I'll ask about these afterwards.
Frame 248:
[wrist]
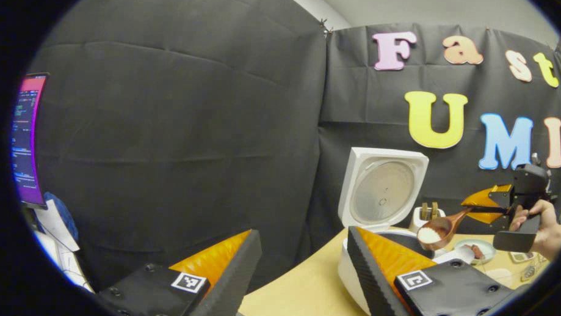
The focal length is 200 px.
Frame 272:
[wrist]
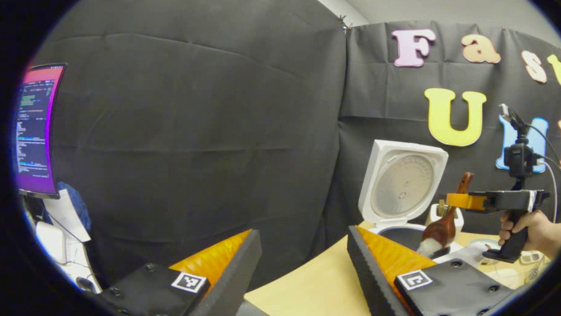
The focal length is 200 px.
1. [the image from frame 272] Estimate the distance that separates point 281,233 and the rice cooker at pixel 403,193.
about 67.7 cm
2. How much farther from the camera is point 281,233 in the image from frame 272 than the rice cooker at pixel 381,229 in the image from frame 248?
44.2 cm
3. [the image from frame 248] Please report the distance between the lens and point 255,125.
about 82.6 cm
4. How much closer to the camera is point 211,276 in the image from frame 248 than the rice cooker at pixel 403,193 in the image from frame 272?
37.6 cm
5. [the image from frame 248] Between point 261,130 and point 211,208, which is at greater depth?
point 261,130
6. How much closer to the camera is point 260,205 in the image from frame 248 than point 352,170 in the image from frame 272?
18.8 cm
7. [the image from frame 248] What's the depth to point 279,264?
about 101.4 cm
